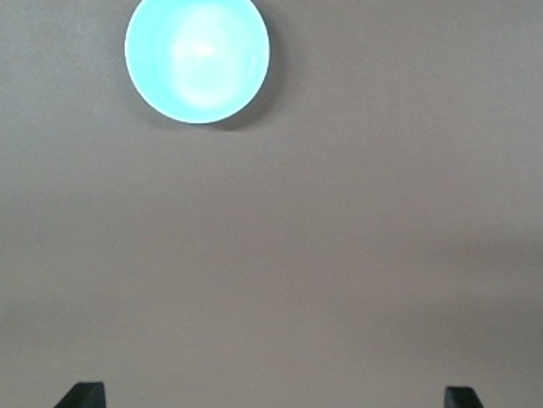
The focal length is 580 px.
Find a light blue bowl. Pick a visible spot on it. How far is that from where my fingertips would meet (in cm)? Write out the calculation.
Where the fingertips would meet: at (280, 399), depth ≈ 16.4 cm
Light blue bowl: at (198, 36), depth ≈ 50.8 cm
Ahead = object depth - fingertip depth = 50.8 - 16.4 = 34.4 cm
Right of the fingertips ≈ -9.6 cm
Down from the fingertips ≈ -19.7 cm
Straight-line distance = √(ahead² + right² + down²) = √(34.4² + (-9.6)² + (-19.7)²) = 40.8 cm
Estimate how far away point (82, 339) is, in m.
0.54
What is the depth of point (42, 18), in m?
0.51
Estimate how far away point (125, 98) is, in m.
0.52
